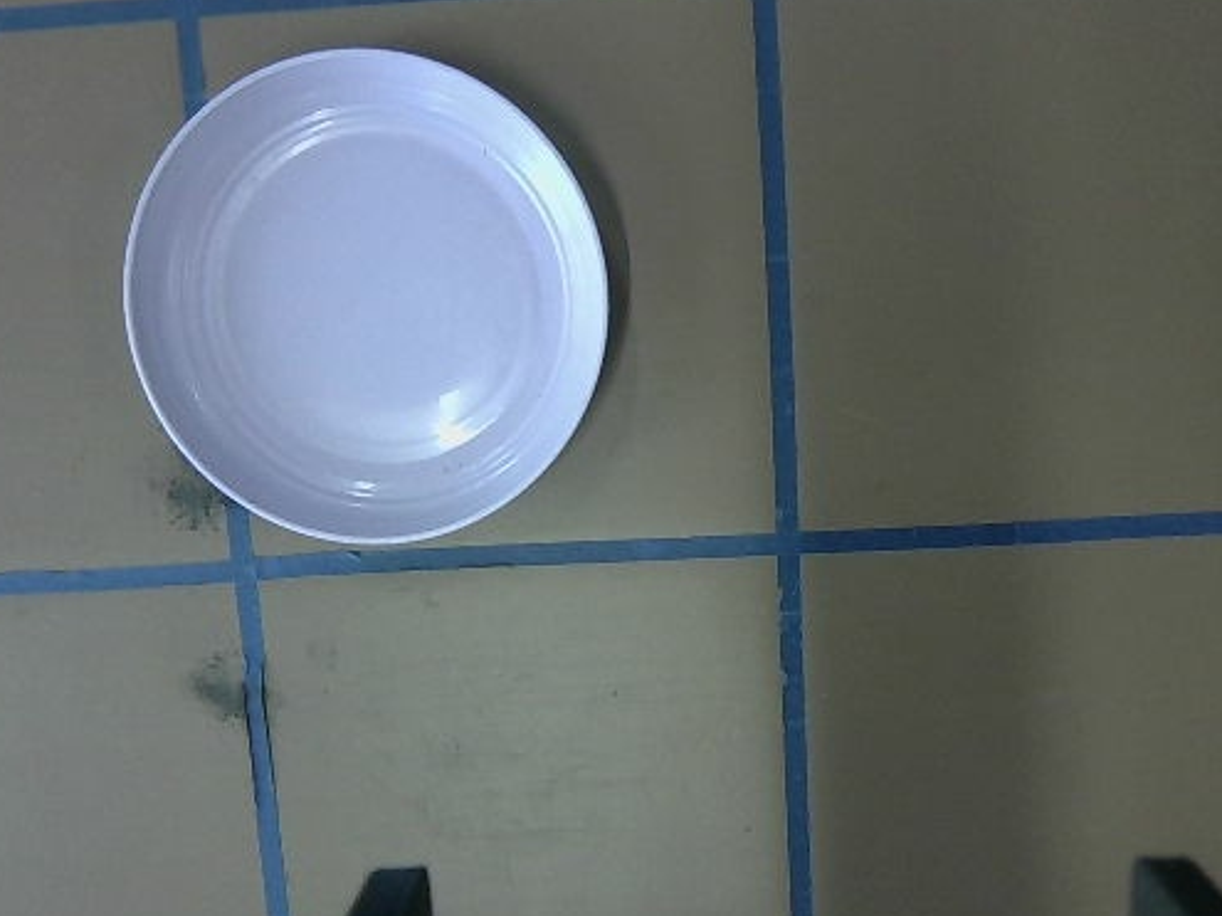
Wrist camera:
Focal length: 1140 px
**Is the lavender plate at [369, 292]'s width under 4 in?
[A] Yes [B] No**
B

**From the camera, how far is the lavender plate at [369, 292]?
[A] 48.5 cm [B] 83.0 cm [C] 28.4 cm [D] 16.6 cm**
A

